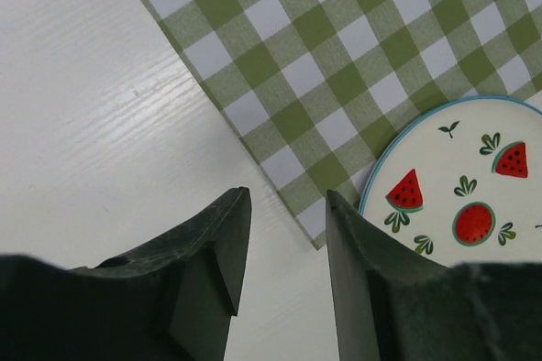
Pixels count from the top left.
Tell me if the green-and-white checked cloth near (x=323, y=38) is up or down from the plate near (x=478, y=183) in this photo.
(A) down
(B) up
(B) up
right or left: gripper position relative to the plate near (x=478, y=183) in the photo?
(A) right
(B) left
(B) left
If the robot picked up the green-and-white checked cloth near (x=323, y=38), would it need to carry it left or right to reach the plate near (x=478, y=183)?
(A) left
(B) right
(B) right
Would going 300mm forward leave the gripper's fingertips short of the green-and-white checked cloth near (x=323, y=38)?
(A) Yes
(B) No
(B) No
